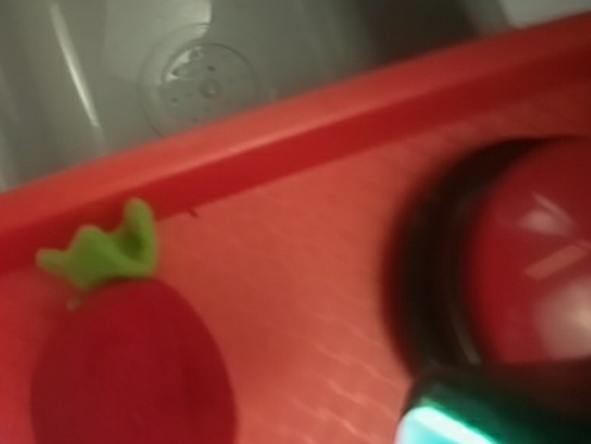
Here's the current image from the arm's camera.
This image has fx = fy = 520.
<question>Depth reading at point [217, 233]?</question>
<answer>5.7 inches</answer>
<question>Point [24, 145] farther than point [481, 188] by?</question>
<answer>0.9 inches</answer>
<question>From where this photo was taken, how far away is point [486, 10]?</question>
<answer>7.2 inches</answer>
<question>Camera-to-point [110, 159] range?</question>
<answer>5.1 inches</answer>
